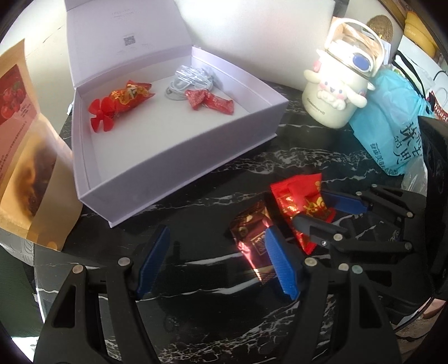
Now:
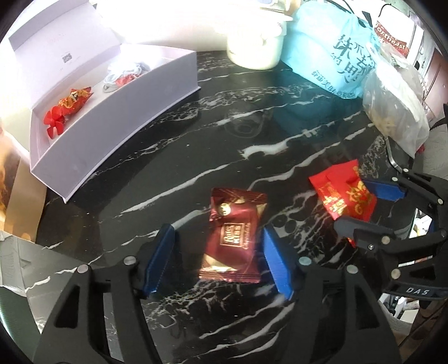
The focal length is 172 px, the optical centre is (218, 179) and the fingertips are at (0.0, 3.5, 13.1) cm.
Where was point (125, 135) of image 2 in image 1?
[197, 172]
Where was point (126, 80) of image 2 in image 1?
[198, 96]
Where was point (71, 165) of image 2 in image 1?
[131, 194]
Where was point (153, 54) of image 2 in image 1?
[231, 74]
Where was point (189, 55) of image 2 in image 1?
[283, 103]
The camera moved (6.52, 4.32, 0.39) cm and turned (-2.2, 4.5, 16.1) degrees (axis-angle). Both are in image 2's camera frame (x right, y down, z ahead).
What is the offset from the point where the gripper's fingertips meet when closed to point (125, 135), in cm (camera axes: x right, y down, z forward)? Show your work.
Same point in image 1: (197, 172)
Lens distortion: too large to triangulate
Depth by eye ≈ 16.3 cm
Right of the camera ≈ -10.0 cm
Down from the camera ≈ -4.9 cm
Offset = (right, down, depth) - fingertips = (-10.0, -4.9, 16.3) - (0.0, 3.5, 13.1) = (-10.0, -8.4, 3.2) cm
Between the fingers? no
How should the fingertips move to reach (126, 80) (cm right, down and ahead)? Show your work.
Same point in image 1: (198, 96)
Lens distortion: too large to triangulate
Depth by eye ≈ 20.4 cm
Right of the camera ≈ -14.1 cm
Down from the camera ≈ -15.3 cm
Offset = (right, down, depth) - fingertips = (-14.1, -15.3, 20.4) - (0.0, 3.5, 13.1) = (-14.1, -18.8, 7.3) cm
Between the fingers? no
